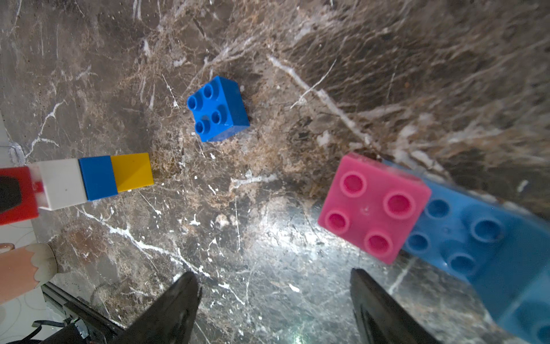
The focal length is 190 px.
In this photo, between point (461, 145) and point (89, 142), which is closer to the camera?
point (461, 145)

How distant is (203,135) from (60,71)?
30.2 cm

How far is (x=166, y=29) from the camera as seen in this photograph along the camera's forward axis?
164 millimetres

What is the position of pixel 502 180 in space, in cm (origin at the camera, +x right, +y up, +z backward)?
(10.1, -0.4, -8.5)

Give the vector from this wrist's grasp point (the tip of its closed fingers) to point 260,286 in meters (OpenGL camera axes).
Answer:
(-0.012, -0.039, -0.066)

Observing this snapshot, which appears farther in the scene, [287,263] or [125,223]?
[125,223]

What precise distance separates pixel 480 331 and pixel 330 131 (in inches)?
4.80

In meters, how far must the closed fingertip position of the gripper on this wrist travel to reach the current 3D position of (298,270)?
0.05

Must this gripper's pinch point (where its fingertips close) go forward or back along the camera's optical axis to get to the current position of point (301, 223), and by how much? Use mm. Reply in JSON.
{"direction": "forward", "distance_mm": 39}

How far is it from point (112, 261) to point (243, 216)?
0.903ft

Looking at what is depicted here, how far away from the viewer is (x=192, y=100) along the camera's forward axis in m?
0.13

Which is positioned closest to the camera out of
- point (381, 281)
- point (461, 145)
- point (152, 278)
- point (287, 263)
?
point (461, 145)

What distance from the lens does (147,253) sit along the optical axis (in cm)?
23.8

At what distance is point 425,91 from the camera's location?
0.302 ft

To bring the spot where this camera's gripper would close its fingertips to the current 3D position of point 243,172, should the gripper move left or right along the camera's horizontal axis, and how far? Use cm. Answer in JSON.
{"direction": "left", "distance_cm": 2.4}

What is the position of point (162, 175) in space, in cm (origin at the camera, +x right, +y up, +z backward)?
(-11.4, -0.5, -19.8)

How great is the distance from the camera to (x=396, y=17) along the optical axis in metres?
0.09

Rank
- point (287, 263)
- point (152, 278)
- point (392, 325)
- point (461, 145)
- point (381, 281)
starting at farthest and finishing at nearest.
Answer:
point (152, 278)
point (287, 263)
point (381, 281)
point (461, 145)
point (392, 325)

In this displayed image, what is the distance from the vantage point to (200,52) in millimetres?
151

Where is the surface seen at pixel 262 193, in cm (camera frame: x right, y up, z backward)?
(-0.9, -1.6, -14.5)

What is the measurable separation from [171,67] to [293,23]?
0.11 metres

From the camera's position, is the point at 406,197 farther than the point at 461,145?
No

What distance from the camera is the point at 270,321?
162 mm

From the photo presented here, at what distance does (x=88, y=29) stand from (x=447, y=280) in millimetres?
382

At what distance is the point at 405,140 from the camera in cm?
9.9

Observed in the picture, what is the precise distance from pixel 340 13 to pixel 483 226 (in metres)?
0.11

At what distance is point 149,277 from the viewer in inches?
9.67
